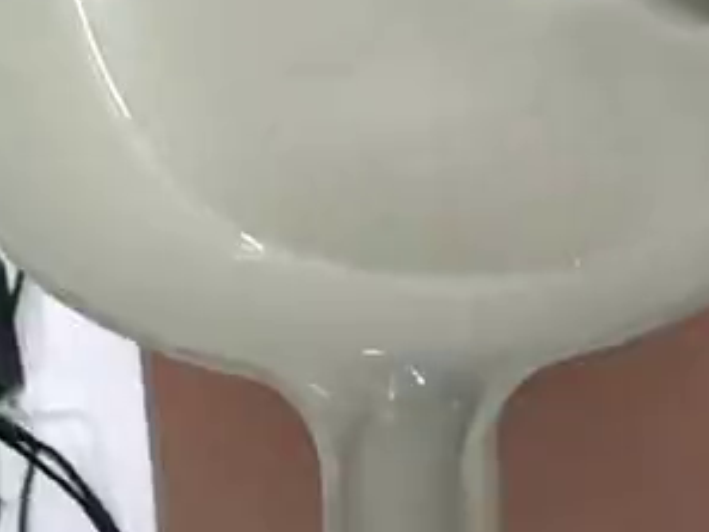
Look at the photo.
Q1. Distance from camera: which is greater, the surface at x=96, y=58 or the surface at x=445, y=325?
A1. surface at x=96, y=58

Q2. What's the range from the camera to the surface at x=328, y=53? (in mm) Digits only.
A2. 219

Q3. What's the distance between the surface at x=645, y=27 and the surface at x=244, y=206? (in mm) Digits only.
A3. 95

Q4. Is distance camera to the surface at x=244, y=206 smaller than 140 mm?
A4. Nope.

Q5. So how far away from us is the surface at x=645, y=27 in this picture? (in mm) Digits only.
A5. 198

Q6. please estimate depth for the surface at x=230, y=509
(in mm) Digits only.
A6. 514

